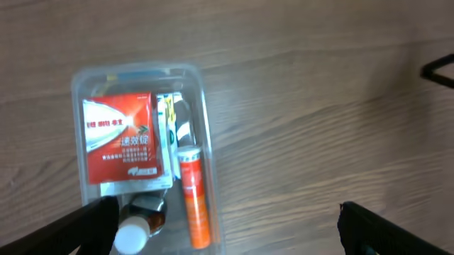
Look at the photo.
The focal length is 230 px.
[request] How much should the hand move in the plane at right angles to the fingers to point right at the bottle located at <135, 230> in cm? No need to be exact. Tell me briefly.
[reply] Adjust 9 centimetres left and 11 centimetres down.
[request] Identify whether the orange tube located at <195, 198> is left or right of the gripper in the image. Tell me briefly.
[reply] Pretty sure it's left.
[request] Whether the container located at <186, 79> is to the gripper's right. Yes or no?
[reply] No.
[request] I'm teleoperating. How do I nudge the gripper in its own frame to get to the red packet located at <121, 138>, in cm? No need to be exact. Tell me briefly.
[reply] Shift 11 centimetres left, 4 centimetres down and 13 centimetres forward.
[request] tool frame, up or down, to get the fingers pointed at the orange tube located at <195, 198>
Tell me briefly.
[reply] The gripper should go down.
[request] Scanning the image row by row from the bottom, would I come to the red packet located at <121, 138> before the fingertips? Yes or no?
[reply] No.
